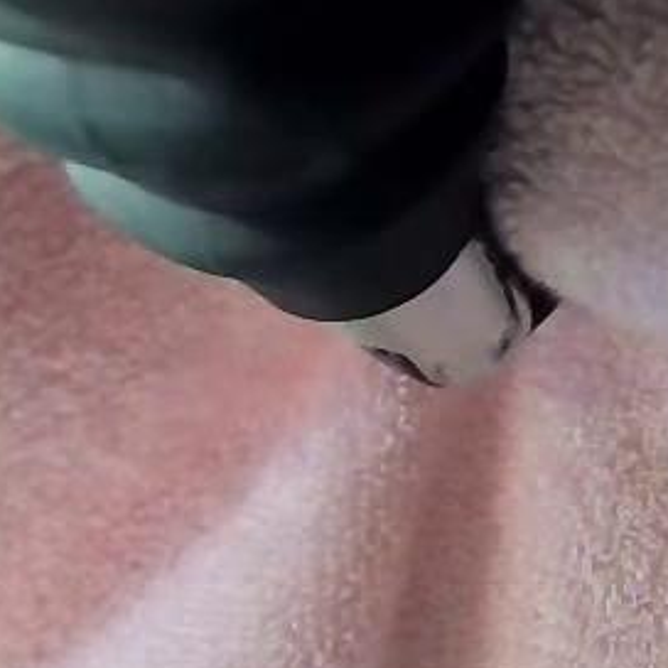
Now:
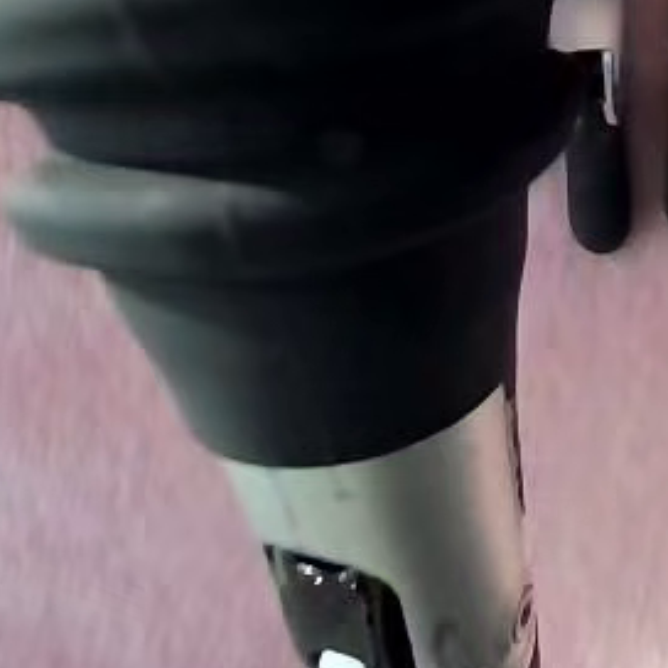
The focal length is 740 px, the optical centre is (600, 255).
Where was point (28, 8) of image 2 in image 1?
moved
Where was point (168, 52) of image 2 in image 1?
on the gripper
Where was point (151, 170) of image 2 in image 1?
on the gripper
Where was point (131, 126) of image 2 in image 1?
on the gripper
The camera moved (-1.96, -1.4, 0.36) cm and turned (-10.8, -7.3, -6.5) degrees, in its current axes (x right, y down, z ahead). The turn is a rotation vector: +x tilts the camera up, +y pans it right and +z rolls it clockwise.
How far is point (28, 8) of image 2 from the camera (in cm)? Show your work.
In image 1: it moved, so can't triangulate
Depth ≈ 4.3 cm
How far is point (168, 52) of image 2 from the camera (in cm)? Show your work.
In image 1: it moves with the camera, so can't triangulate
Depth ≈ 4.4 cm
